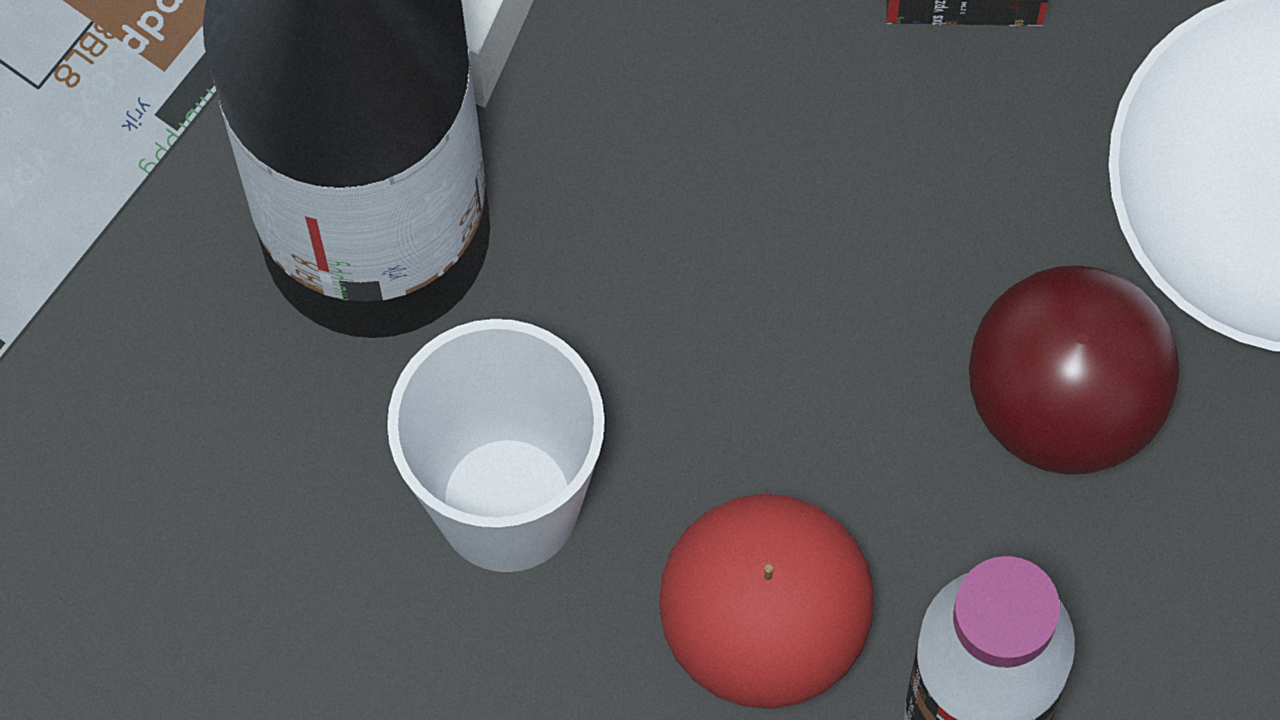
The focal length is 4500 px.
For the ball at 1074,370, is its width over 4 centimeters? Yes.
Could you estimate how far the bottle at 992,647 is from the camera? A rough figure will do. Depth: 129 centimeters.
How far off is the bottle at 992,647 from the ball at 1074,370? A rough figure will do. Roughly 14 centimeters.
